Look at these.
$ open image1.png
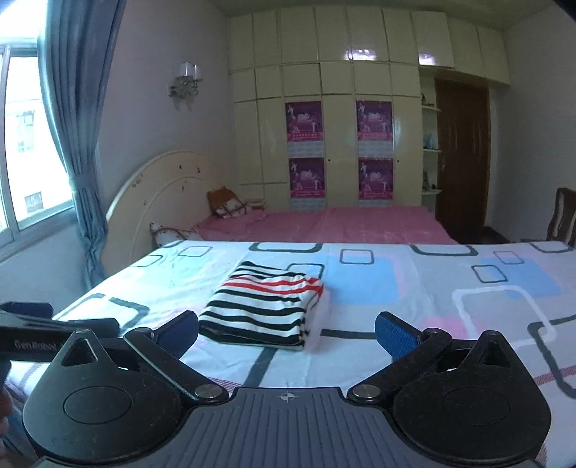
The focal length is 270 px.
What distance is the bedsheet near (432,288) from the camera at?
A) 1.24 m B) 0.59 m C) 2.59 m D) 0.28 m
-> B
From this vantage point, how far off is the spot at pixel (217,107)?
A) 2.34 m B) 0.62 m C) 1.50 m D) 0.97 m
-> A
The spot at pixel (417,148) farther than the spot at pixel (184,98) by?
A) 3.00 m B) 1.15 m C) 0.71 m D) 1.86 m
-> C
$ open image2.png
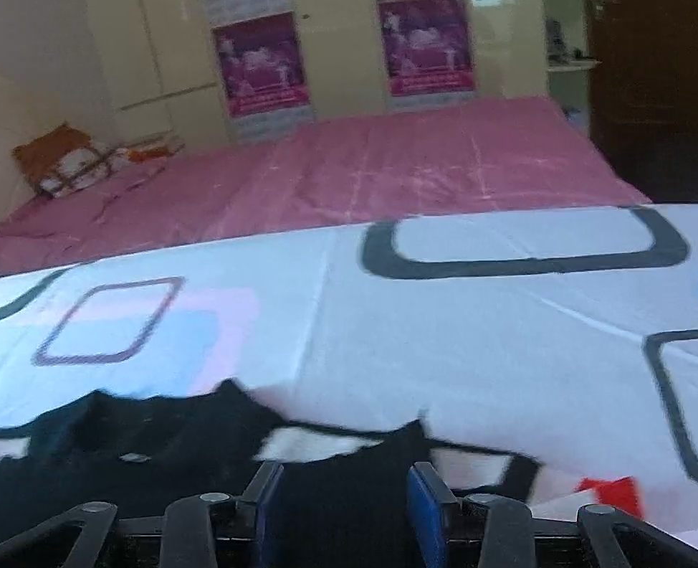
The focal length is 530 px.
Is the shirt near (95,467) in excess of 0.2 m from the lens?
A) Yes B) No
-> A
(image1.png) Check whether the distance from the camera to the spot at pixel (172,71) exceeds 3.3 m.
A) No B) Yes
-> A
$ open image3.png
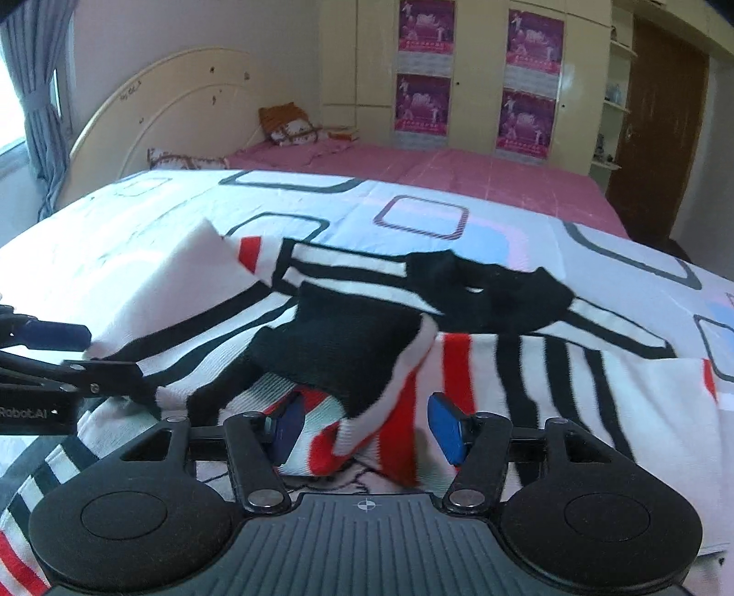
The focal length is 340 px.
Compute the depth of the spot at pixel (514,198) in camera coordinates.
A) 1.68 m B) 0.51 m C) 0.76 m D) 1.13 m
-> D
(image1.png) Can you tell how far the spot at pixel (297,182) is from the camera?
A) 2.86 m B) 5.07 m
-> A
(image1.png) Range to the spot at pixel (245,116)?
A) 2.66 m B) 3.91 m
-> A
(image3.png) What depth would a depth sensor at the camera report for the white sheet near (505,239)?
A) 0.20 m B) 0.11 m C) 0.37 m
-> C
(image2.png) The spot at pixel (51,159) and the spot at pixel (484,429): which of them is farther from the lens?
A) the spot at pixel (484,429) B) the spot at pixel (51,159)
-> B
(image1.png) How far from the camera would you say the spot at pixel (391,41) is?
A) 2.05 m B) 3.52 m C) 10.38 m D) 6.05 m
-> A
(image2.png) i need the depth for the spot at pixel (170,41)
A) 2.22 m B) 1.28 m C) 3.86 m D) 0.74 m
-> A
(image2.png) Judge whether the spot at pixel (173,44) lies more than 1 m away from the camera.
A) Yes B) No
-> A
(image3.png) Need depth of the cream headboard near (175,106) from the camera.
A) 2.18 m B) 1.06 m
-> B
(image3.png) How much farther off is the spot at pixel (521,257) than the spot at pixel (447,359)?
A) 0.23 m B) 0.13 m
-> B
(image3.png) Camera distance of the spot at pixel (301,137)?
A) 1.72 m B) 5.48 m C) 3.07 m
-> A
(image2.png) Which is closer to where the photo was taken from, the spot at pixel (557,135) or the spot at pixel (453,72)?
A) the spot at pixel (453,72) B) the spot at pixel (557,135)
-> B
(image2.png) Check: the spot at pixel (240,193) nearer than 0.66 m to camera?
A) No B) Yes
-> A
